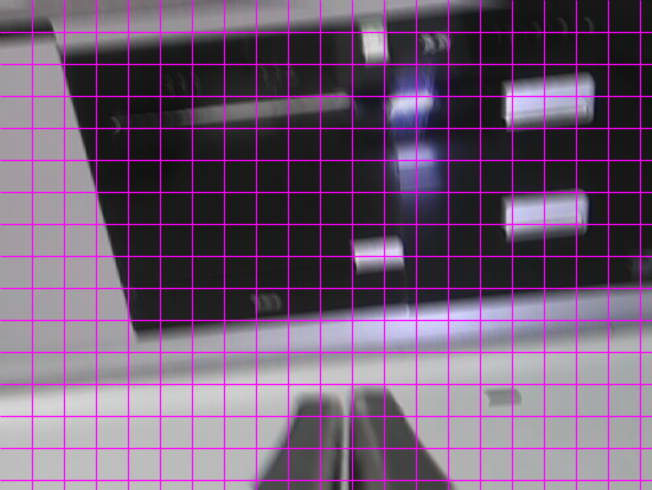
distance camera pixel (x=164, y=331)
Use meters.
about 1.66 m

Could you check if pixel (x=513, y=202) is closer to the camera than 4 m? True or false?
true

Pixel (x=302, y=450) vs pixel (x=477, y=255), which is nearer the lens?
pixel (x=302, y=450)

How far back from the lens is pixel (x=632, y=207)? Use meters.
about 1.55 m

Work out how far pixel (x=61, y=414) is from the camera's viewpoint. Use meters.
about 1.62 m

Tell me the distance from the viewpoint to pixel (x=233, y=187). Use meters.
about 1.50 m

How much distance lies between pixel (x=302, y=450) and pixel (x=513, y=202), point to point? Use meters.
about 1.49 m

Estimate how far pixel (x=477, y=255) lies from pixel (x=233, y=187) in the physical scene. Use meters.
about 0.52 m

